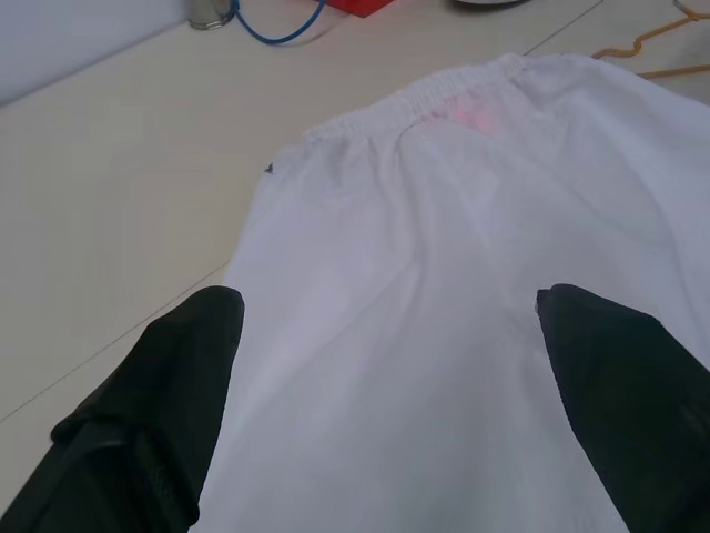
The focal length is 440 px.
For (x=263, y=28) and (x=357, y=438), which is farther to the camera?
(x=263, y=28)

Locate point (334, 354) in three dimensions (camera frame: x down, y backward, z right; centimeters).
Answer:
(5.0, -25.7, -1.2)

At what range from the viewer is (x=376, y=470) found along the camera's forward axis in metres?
0.217

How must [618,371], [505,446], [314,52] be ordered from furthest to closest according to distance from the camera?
[314,52] > [505,446] > [618,371]

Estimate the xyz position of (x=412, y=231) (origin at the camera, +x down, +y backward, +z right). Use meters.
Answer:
(-0.026, -0.303, 0.040)

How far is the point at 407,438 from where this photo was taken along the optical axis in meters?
0.225

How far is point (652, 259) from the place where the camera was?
0.267 metres

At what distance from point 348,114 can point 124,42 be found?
35.2 centimetres

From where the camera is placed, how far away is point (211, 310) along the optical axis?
0.280 ft

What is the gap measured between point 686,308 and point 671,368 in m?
0.232

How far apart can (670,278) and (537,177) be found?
10.8 cm

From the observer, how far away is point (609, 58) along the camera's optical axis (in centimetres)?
40.0

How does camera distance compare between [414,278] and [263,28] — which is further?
[263,28]

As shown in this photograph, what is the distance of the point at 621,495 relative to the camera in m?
0.072

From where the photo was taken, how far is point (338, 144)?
0.364 meters

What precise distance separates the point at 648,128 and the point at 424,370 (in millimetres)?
256

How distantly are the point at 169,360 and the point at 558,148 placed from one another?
1.095 feet

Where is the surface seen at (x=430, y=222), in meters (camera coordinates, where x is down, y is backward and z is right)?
(-0.033, -0.306, 0.053)

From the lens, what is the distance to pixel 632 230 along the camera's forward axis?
279mm

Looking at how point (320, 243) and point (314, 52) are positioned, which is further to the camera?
point (314, 52)

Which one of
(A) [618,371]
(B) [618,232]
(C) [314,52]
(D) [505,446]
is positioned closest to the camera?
(A) [618,371]

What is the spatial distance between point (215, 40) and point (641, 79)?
45.1cm

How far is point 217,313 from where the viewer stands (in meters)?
0.087
